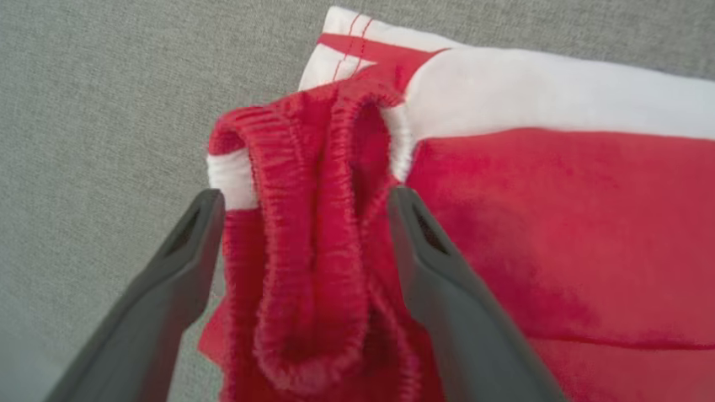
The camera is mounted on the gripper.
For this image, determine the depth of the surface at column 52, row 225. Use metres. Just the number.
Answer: 0.209
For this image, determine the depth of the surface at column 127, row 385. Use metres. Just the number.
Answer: 0.058
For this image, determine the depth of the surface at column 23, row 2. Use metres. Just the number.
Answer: 0.205
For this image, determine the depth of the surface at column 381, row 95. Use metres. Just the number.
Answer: 0.131
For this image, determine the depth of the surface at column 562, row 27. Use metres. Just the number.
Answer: 0.157
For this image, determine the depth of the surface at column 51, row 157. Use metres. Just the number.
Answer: 0.204
